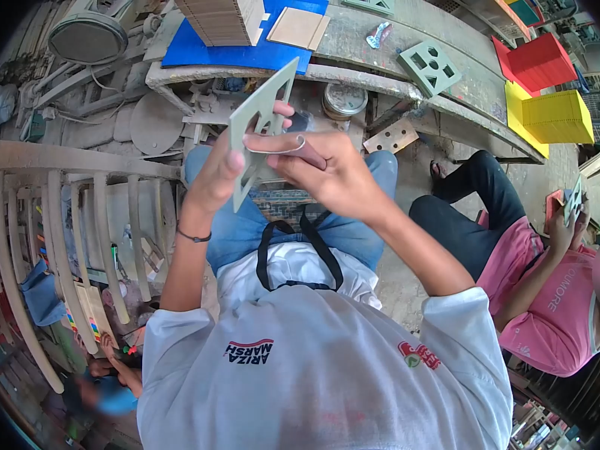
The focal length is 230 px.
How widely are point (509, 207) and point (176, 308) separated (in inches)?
36.44

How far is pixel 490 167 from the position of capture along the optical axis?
1.899 feet

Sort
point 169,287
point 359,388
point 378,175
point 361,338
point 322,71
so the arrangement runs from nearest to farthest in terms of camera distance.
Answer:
point 359,388 → point 361,338 → point 169,287 → point 322,71 → point 378,175

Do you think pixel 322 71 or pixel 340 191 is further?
pixel 322 71

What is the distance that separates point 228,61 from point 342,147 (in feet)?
1.339

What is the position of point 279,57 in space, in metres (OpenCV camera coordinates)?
(-0.046, -0.349, 0.388)

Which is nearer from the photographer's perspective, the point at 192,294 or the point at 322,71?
the point at 192,294

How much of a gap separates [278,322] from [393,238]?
0.534ft

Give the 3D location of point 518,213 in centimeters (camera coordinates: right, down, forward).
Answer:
(73.0, -4.4, 51.1)

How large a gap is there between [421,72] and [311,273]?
1.608ft

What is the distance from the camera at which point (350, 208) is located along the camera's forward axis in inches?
7.66

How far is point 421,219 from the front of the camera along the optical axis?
2.143ft

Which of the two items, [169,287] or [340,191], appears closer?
[340,191]

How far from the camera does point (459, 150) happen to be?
3.374 ft

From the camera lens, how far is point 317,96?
700 mm

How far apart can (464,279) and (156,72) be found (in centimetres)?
74.6

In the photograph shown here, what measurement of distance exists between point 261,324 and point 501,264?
683 mm

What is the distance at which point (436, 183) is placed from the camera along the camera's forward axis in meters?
1.030

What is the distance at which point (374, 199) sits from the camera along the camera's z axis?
0.197 metres

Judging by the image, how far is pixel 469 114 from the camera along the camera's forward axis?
0.435 metres

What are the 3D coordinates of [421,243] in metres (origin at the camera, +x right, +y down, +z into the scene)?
(0.132, 0.020, 0.226)

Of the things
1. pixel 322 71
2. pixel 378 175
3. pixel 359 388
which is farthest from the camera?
pixel 378 175

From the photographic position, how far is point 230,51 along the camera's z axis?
38.2 cm
